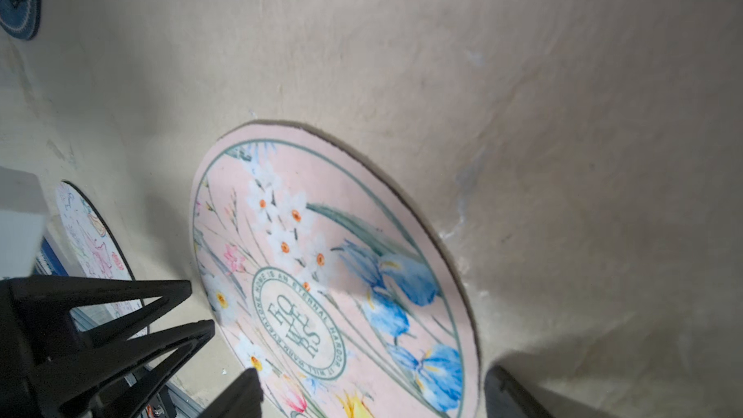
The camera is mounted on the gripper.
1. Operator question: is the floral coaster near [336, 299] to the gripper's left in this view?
Yep.
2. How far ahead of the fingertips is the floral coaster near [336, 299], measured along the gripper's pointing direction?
1.4 in or so.
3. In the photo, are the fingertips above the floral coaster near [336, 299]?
Nope.
